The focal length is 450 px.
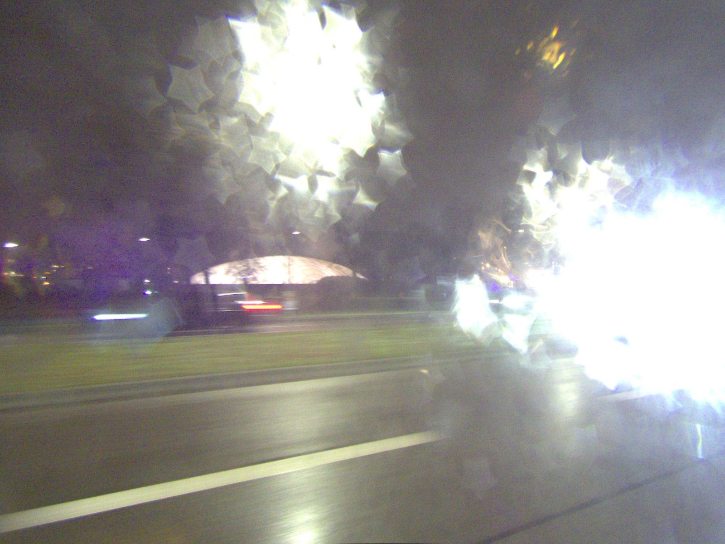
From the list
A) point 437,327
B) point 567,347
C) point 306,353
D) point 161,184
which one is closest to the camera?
point 306,353

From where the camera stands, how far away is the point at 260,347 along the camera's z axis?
850 centimetres

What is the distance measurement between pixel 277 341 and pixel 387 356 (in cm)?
253

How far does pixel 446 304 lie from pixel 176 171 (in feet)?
59.6

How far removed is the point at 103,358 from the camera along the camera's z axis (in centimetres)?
739

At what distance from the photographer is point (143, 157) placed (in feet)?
64.4

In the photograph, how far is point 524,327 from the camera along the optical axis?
12.1 metres

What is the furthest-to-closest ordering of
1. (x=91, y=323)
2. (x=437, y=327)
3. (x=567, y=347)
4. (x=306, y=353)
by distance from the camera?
(x=91, y=323) → (x=437, y=327) → (x=567, y=347) → (x=306, y=353)

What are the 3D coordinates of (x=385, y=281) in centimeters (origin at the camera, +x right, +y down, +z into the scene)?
(409, 163, 7515)

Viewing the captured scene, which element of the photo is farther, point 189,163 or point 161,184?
point 161,184

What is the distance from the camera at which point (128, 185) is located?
2045 cm

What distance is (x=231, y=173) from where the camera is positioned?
20.9m

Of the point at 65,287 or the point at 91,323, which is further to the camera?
the point at 65,287

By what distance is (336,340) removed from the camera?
9.09 metres

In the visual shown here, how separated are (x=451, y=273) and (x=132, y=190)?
27639mm

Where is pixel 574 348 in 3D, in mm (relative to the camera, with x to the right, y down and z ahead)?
(4563, 1579, 9298)

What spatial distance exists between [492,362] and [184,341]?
6034 mm

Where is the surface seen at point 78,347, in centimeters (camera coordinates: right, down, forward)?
(-512, 132, 841)

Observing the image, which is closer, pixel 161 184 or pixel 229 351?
pixel 229 351

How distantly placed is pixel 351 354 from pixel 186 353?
282 cm

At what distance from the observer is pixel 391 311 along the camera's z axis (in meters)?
24.1

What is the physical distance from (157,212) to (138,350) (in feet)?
44.9

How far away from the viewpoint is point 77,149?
19.3 meters
